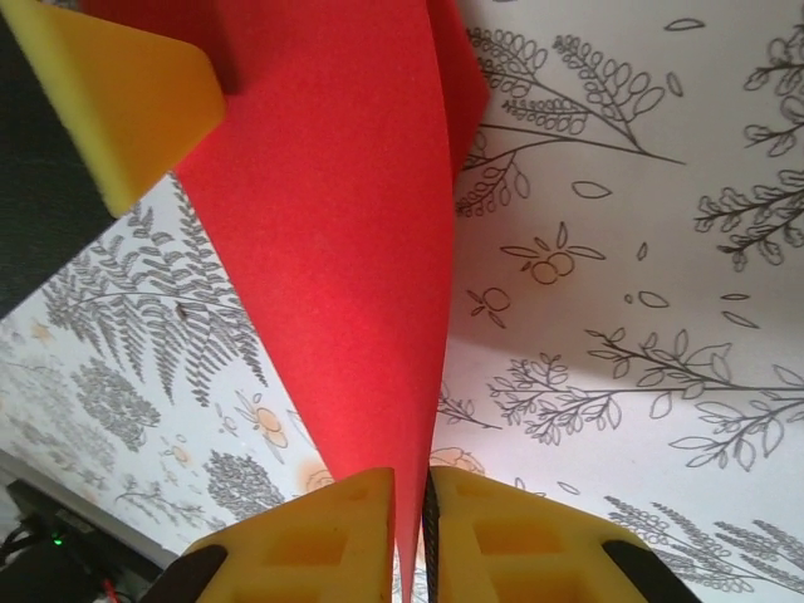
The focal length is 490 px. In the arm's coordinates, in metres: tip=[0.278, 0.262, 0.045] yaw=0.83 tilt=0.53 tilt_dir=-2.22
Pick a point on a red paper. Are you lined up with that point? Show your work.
Red paper: pixel (319, 187)
Going straight down, the gripper lands at: (481, 388)
Error right in the picture ≈ -0.040 m
Error up in the picture ≈ 0.046 m
Picture right, in the arm's axes = (cos(yaw), sin(yaw)) = (cos(0.83), sin(0.83)) = (0.675, 0.738)
Picture up, in the arm's axes = (-sin(yaw), cos(yaw)) = (-0.738, 0.675)
Move = error right × picture right + error up × picture up = -0.040 × (0.675, 0.738) + 0.046 × (-0.738, 0.675) = (-0.061, 0.002) m
Goal = tip + move = (0.278, 0.262) + (-0.061, 0.002) = (0.217, 0.264) m
Length of the move = √((-0.061)² + 0.002²) = 0.061 m
Lined up (within 0.02 m)? 0.061 ≥ 0.02, so no
